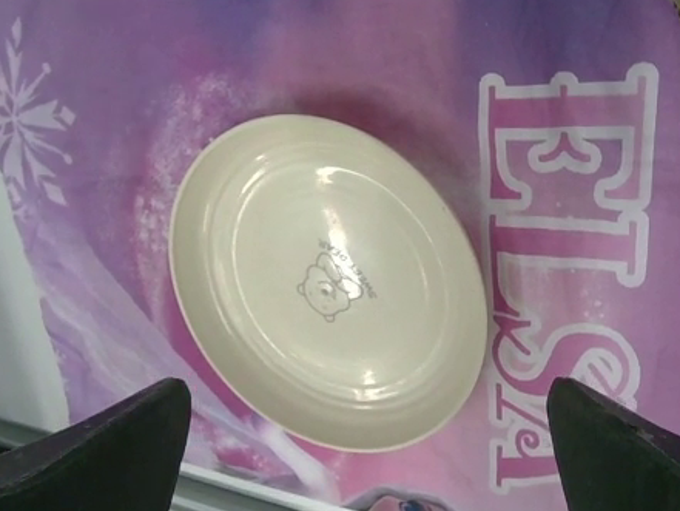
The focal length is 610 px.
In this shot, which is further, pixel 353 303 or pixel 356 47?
pixel 353 303

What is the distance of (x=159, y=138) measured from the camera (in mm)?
385

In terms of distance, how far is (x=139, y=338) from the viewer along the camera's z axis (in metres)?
0.458

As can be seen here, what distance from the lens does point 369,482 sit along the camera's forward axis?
0.391 metres

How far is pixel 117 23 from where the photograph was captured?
1.221ft

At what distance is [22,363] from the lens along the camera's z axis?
1.825 feet

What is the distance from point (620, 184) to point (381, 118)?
118mm

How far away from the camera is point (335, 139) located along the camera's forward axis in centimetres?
30.1

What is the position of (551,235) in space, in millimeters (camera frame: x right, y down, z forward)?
(100, -9, 280)

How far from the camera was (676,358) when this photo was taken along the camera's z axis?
0.267 meters

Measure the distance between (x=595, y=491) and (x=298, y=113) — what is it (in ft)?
0.855

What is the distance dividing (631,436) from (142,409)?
0.091m

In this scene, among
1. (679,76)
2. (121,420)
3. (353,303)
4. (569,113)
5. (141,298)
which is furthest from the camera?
(141,298)

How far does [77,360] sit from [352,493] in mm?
258

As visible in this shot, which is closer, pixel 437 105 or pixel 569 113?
pixel 569 113

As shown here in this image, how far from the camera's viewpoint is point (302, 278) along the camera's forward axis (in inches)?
14.15

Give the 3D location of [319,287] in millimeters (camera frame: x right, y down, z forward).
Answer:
(-11, 19, 355)

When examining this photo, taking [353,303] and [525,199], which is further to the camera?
[353,303]

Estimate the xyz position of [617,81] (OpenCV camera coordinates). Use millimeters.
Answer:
(116, -73, 249)

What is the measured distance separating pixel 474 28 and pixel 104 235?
0.293 metres

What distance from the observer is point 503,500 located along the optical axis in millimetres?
343

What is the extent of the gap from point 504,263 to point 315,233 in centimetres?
10.9

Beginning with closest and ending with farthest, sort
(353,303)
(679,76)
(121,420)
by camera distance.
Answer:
(121,420) → (679,76) → (353,303)
